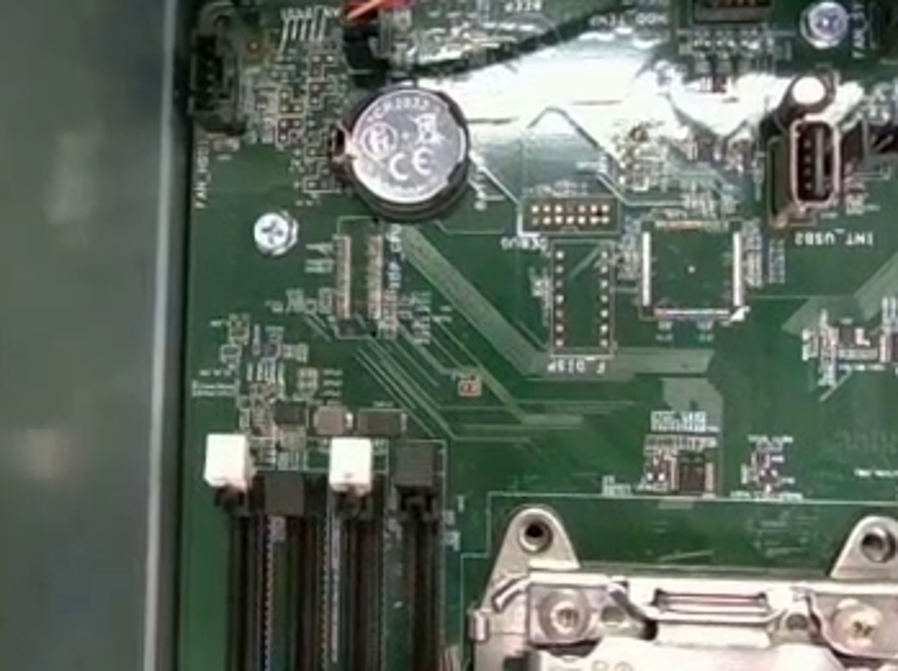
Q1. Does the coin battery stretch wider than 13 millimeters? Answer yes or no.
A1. Yes

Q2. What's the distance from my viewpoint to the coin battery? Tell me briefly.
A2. Around 176 millimeters.

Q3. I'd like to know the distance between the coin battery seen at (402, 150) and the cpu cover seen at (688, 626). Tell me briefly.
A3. Estimated: 92 millimeters.

